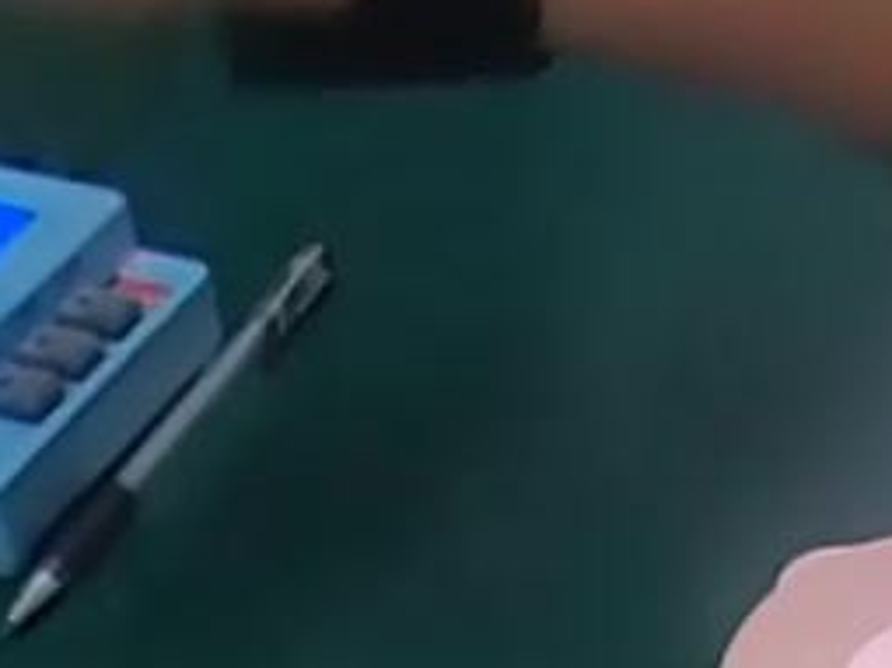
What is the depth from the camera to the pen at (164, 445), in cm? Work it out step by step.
Edges: (328, 254), (0, 634)
True size across the view ≈ 13.1 cm
Apparent size = √((328 − 0)² + (634 − 254)²) = 502 px
Focal length ≈ 1960 px
Distance from the camera = focal length × true size ÷ apparent size = 1960 × 13.1 ÷ 502 = 51.1 cm
